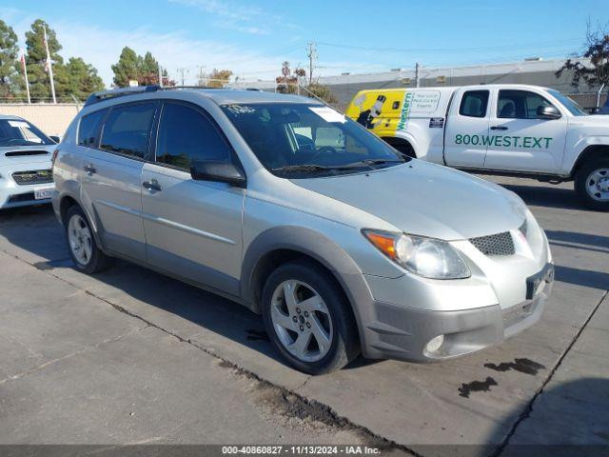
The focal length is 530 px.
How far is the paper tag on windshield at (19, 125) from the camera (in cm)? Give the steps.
Edge pixels: (8, 123), (28, 126)
Actual size: about 36.5 cm
Apparent size = sqrt((28 - 8)^2 + (126 - 123)^2) = 20 px
Distance = focal length * actual size / apparent size = 530 * 36.5 / 20 = 967.2 cm
